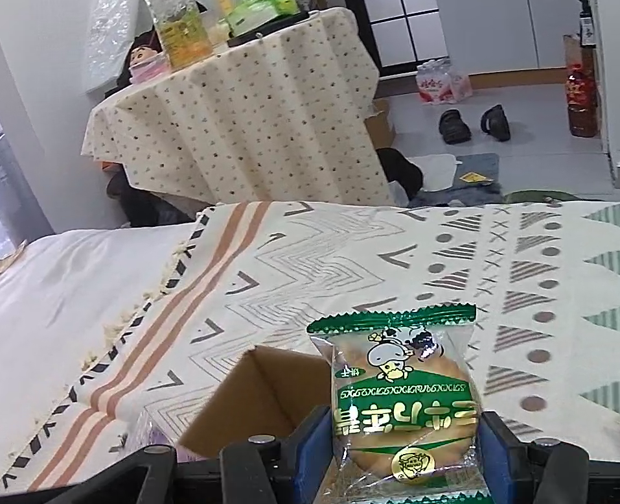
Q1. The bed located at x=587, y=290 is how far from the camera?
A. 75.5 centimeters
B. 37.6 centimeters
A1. B

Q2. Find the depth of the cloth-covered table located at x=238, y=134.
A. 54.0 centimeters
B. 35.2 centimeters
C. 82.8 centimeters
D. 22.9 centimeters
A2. C

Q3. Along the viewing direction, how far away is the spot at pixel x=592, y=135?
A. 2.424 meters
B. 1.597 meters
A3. B

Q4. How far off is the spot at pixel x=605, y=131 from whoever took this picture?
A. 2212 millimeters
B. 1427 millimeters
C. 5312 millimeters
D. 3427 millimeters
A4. B

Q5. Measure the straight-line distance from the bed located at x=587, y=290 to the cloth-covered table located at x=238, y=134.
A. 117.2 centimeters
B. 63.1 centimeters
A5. B

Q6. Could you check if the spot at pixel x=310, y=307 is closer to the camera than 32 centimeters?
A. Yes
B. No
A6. B

